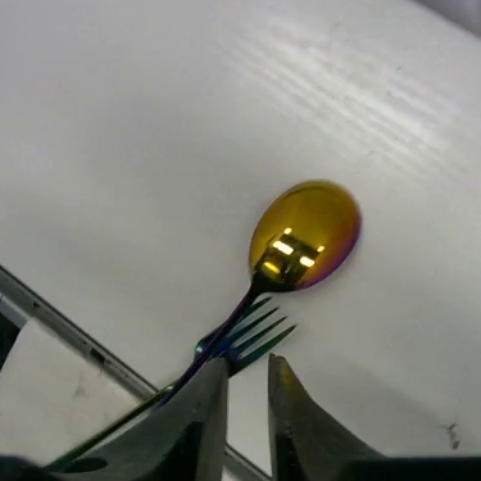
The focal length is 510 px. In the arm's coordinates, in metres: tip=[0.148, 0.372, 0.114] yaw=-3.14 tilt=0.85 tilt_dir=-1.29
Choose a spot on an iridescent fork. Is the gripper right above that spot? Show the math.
Iridescent fork: pixel (259, 335)
Where the gripper would land: (312, 334)
Offset right in the picture ≈ -0.024 m
Offset up in the picture ≈ -0.001 m
Picture right, in the arm's axes = (cos(yaw), sin(yaw)) = (cos(-3.14), sin(-3.14)) = (-1.000, -0.002)
Picture up, in the arm's axes = (-sin(yaw), cos(yaw)) = (0.002, -1.000)
Move = offset right × picture right + offset up × picture up = -0.024 × (-1.000, -0.002) + (-0.001) × (0.002, -1.000) = (0.024, 0.001) m
Target = tip + move = (0.148, 0.372) + (0.024, 0.001) = (0.172, 0.373) m
Length of the move = √(0.024² + 0.001²) = 0.024 m
Lined up (within 0.02 m)? 0.024 ≥ 0.02, so no
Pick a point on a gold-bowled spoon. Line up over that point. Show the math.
Gold-bowled spoon: pixel (303, 248)
Where the gripper would land: (312, 334)
Offset right in the picture ≈ -0.001 m
Offset up in the picture ≈ 0.038 m
Picture right, in the arm's axes = (cos(yaw), sin(yaw)) = (cos(-3.14), sin(-3.14)) = (-1.000, -0.002)
Picture up, in the arm's axes = (-sin(yaw), cos(yaw)) = (0.002, -1.000)
Move = offset right × picture right + offset up × picture up = -0.001 × (-1.000, -0.002) + 0.038 × (0.002, -1.000) = (0.001, -0.038) m
Target = tip + move = (0.148, 0.372) + (0.001, -0.038) = (0.149, 0.334) m
Length of the move = √(0.001² + (-0.038)²) = 0.038 m
Lined up before moving (within 0.02 m)? 0.038 ≥ 0.02, so no
